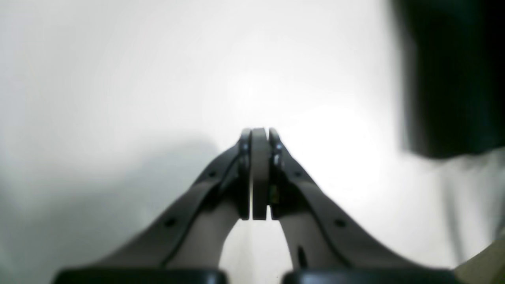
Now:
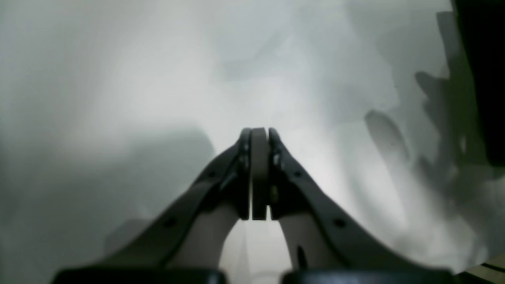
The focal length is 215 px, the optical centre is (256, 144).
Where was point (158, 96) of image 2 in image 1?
[54, 147]
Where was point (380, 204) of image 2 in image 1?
hidden
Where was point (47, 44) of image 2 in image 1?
out of view
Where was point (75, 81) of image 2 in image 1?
out of view
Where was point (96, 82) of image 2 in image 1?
out of view
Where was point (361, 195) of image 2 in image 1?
hidden
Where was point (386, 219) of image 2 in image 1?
hidden
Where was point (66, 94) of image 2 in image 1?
out of view
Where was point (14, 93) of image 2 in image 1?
out of view
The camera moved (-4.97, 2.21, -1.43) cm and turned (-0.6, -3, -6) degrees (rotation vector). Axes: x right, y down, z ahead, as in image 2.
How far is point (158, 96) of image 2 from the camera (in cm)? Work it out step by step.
Match in image 1: (54, 147)
Lens distortion: small
Corrected for the turn = (54, 147) rotated by (0.6, 3, 6) degrees = (75, 125)
Parallax in x = 75 - 158 = -83 px
Pixels from centre = 75 - 256 = -181 px
Depth = (focal length * move right - pixels from centre * move ahead) / parallax = (215 * (-4.97) - (-181) * (-1.43)) / (-83) = (-1068.55 - 258.83) / (-83) = -1327.38 / (-83) = 16.0 cm
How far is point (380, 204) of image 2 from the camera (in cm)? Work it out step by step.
Match in image 1: hidden, so can't triangulate
Depth by eye: about 17.7 cm
